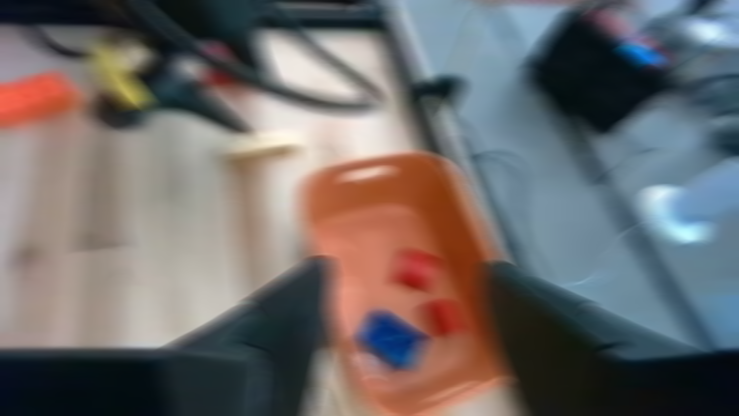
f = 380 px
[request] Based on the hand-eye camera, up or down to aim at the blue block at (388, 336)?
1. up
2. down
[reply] 2
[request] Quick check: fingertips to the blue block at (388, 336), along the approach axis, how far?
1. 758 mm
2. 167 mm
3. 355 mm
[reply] 2
